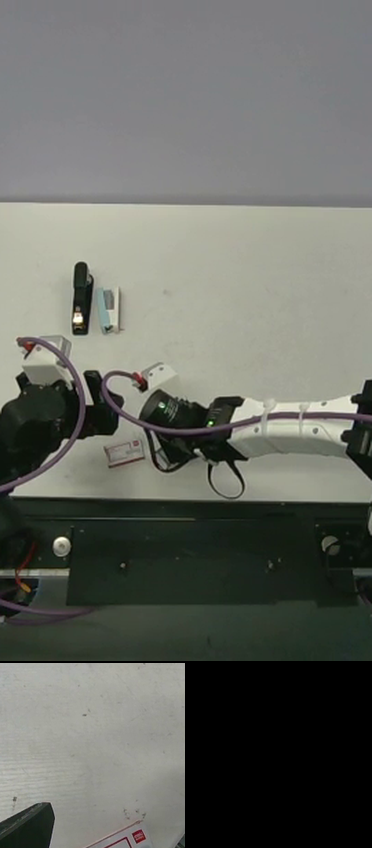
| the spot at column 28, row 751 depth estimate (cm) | 30.4 |
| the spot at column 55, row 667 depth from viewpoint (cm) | 32.6 |
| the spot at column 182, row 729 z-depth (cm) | 33.7 |
